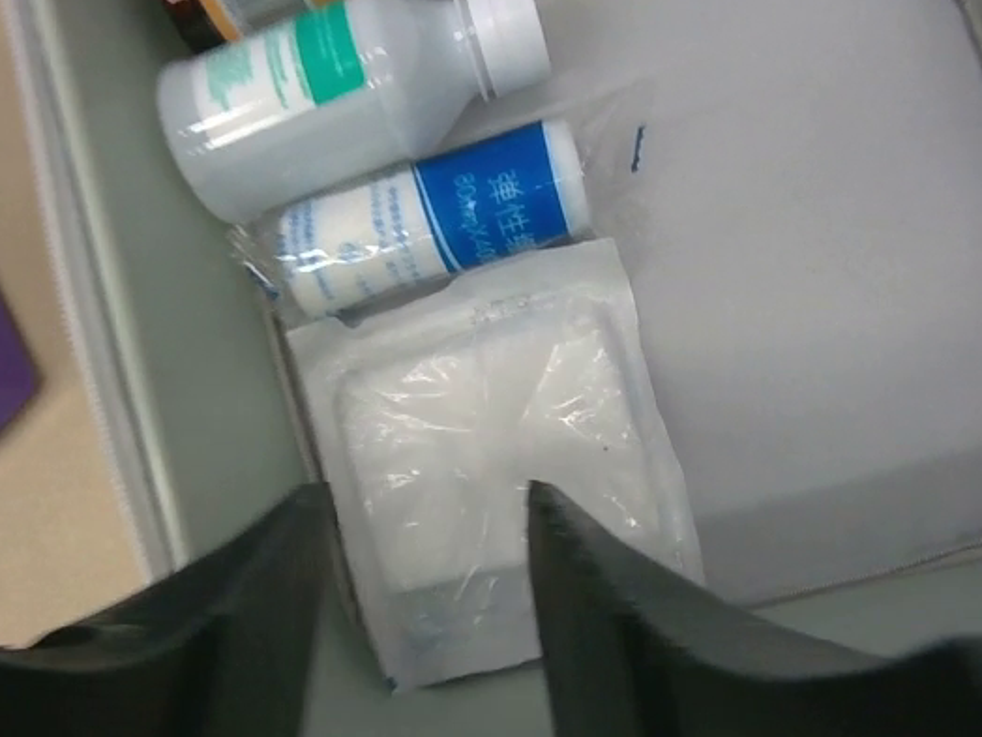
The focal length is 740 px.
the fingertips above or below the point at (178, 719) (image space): above
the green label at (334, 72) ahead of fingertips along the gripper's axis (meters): 0.10
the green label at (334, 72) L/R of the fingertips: left
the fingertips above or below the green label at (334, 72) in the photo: below
